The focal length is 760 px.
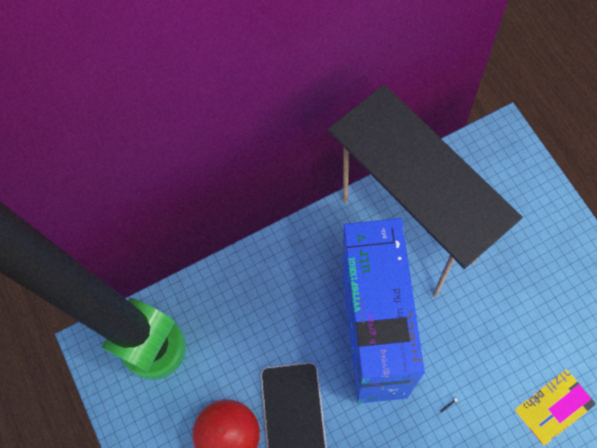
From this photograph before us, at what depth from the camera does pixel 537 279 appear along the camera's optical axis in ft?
3.282

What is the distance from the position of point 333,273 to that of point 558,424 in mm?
337

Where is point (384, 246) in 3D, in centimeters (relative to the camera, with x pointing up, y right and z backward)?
(-2.4, 9.1, -80.6)

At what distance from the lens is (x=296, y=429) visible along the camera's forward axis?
3.095 ft

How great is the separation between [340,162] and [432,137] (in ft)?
1.129

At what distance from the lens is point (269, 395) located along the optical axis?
37.78 inches

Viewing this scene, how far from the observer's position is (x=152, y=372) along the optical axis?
3.118ft

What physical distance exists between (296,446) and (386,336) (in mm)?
246

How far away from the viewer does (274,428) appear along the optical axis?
945 mm

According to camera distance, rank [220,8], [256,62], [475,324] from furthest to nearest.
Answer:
1. [475,324]
2. [256,62]
3. [220,8]

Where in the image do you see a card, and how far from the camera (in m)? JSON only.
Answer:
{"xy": [555, 407], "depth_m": 0.943}

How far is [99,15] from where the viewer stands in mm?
650

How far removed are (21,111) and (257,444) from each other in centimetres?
46.6

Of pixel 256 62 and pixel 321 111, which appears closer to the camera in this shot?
pixel 256 62

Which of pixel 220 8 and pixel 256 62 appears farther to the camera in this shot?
pixel 256 62

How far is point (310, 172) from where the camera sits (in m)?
1.171

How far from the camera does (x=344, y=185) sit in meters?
0.992

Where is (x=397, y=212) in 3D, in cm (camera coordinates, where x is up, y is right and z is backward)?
(1.5, 13.6, -104.2)

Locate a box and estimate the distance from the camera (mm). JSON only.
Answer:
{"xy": [381, 311], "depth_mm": 782}
